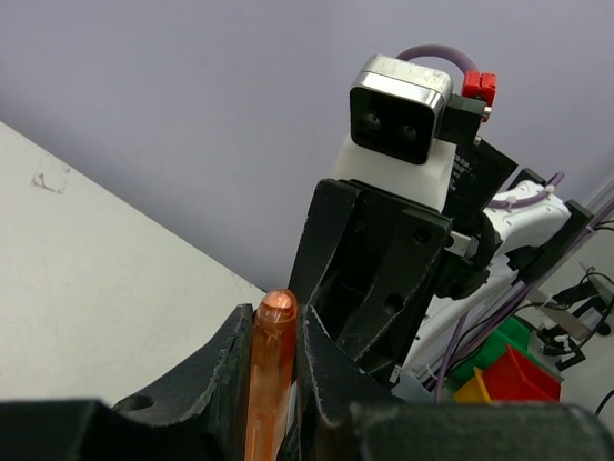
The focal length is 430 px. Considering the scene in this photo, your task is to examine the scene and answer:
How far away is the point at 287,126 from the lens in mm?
739

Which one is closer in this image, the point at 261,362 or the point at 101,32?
the point at 261,362

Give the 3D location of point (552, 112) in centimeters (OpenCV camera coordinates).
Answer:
(39.4, -18.9, 69.4)

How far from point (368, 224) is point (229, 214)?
61.1cm

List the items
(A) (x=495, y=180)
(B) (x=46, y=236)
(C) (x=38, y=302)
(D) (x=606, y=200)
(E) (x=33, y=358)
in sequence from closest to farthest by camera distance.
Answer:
1. (A) (x=495, y=180)
2. (E) (x=33, y=358)
3. (C) (x=38, y=302)
4. (B) (x=46, y=236)
5. (D) (x=606, y=200)

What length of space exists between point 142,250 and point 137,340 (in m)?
0.19

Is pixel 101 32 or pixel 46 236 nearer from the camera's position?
pixel 46 236

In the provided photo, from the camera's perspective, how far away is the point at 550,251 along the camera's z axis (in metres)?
0.49

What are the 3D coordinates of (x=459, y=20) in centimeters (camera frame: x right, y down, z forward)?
(23.2, -32.0, 66.2)

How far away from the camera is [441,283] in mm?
327

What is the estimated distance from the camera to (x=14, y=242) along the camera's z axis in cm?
51.9

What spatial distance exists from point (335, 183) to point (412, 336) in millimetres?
89

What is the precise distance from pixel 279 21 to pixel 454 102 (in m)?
0.57

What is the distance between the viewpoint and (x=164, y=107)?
74.0cm

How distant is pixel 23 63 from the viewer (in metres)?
0.73

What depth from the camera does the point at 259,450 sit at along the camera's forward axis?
0.503 feet

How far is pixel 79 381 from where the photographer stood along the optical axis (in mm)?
425

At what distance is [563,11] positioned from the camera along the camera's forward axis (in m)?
0.64

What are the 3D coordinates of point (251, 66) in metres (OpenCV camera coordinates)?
(-0.091, -0.268, 0.709)

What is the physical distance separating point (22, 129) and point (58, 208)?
25.4 centimetres

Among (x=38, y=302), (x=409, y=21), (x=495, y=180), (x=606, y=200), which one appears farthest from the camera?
(x=606, y=200)

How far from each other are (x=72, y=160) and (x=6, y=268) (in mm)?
353

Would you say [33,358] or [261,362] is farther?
[33,358]
